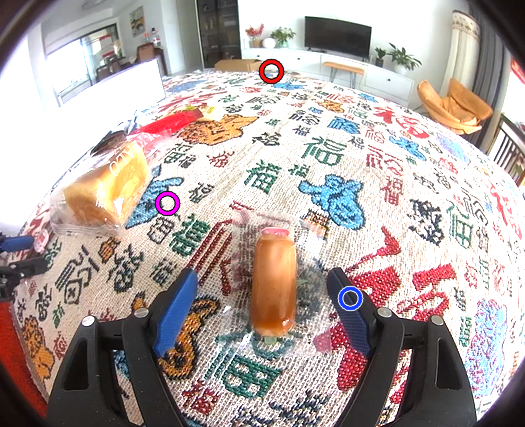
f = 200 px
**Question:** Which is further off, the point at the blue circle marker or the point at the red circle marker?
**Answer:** The point at the red circle marker

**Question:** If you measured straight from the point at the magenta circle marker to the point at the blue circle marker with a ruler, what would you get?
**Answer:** 5.9 inches

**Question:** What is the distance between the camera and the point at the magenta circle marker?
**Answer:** 6.3 inches

